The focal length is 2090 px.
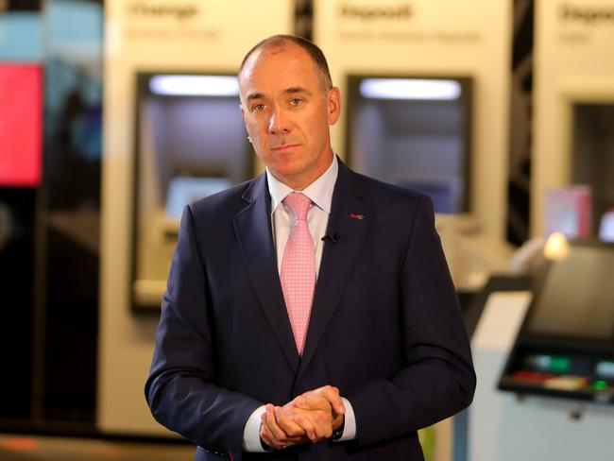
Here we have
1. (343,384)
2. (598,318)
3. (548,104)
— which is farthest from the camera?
(548,104)

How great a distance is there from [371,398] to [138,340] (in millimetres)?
9765

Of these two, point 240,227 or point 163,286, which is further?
point 163,286

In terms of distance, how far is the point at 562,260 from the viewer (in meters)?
6.41

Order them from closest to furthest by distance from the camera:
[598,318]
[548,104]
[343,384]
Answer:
1. [343,384]
2. [598,318]
3. [548,104]

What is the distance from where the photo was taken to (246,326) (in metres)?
3.30

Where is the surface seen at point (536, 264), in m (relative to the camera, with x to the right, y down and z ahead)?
(0.93, 0.14, 8.47)

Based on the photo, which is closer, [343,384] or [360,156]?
[343,384]

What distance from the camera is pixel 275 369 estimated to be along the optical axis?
3.27 meters

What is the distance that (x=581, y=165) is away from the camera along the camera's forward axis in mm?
12051

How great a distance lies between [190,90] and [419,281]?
30.8ft

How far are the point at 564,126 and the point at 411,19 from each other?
109 centimetres

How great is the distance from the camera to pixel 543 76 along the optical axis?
1204 centimetres

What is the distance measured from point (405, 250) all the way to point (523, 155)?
29.1ft

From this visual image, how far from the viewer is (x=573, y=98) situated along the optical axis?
12002mm

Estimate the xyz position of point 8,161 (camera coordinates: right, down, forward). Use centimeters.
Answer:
(-186, -43, 1303)

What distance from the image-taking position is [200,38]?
41.5 ft

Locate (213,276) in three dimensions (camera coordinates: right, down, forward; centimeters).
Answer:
(-15, 7, 337)

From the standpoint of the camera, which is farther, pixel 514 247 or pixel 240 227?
pixel 514 247

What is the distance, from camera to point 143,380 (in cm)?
1288

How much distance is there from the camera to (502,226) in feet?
39.9

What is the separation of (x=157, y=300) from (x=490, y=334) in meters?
6.72

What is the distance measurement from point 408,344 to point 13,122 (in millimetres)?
9906
